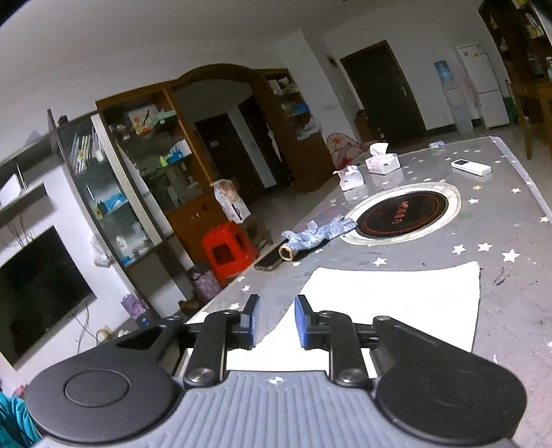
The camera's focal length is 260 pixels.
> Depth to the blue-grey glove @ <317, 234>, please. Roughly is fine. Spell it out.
Sixty-one centimetres.
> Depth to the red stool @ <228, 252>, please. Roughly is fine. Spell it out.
Two hundred nineteen centimetres.
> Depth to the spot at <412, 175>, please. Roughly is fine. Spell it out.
Seventy-two centimetres.
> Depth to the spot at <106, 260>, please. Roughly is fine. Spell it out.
One hundred sixty-nine centimetres.
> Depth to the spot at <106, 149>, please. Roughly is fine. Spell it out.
One hundred forty-nine centimetres.
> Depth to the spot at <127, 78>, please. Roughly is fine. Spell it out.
One hundred ninety-two centimetres.
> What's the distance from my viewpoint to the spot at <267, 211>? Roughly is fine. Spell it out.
Four hundred fifteen centimetres.
